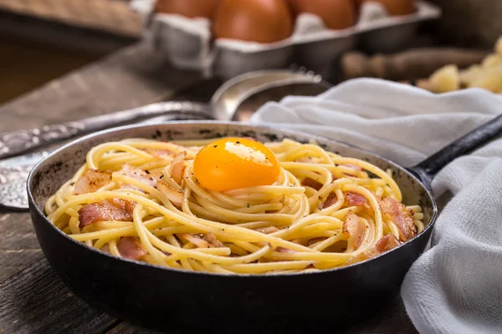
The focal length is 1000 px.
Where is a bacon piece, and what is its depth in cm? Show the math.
Location: (106, 211)
Endpoints: (79, 216), (135, 205)
Size in the image = sqrt((135 - 79)**2 + (216 - 205)**2) = 57 px
Physical size ~ 2.5 cm
Distance = focal length * physical size / size in the image = 1000 * 2.5 / 57 = 43.9 cm
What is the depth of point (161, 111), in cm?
64.3
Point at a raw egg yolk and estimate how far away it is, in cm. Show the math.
Location: (235, 164)
Endpoints: (193, 166), (279, 164)
Size in the image = sqrt((279 - 193)**2 + (166 - 164)**2) = 86 px
Physical size ~ 3.8 cm
Distance = focal length * physical size / size in the image = 1000 * 3.8 / 86 = 44.2 cm
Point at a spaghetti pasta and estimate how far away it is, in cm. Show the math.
Location: (236, 215)
Endpoints: (48, 199), (420, 215)
Size in the image = sqrt((420 - 48)**2 + (215 - 199)**2) = 372 px
Physical size ~ 16.6 cm
Distance = focal length * physical size / size in the image = 1000 * 16.6 / 372 = 44.6 cm
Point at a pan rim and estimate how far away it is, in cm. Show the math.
Location: (224, 123)
Endpoints: (27, 184), (435, 207)
Size in the image = sqrt((435 - 27)**2 + (207 - 184)**2) = 409 px
Physical size ~ 21.3 cm
Distance = focal length * physical size / size in the image = 1000 * 21.3 / 409 = 52.1 cm
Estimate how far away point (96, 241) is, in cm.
43.2
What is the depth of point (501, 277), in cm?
43.2
